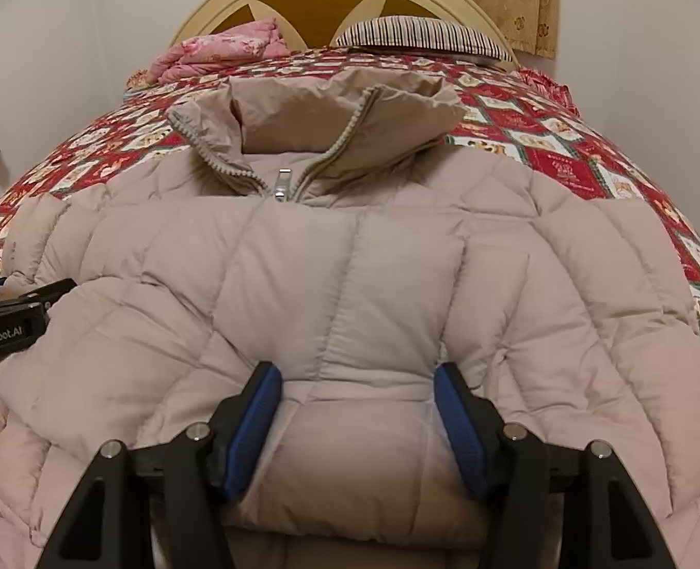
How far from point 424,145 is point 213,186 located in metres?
0.153

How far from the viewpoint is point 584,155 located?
0.309 meters

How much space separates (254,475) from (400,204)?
158 mm

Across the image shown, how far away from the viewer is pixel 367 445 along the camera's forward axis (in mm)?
84

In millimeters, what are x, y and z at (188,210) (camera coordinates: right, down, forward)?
(-80, -37, 140)

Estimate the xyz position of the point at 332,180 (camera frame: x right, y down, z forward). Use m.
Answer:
(-0.011, -0.065, 0.190)

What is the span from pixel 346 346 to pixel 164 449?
68 millimetres

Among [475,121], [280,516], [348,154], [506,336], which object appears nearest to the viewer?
[280,516]

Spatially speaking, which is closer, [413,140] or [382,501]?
[382,501]

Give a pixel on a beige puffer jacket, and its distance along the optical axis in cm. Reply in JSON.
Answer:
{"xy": [363, 269], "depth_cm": 11.8}

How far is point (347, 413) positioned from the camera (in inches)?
3.71

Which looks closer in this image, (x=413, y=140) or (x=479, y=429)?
(x=479, y=429)

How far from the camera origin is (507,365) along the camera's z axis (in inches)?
4.13

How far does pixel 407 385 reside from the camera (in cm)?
10.3

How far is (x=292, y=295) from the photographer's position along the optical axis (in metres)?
0.115

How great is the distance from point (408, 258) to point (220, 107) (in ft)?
0.714

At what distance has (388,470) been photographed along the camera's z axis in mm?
78

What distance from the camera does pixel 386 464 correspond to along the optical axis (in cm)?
8.0
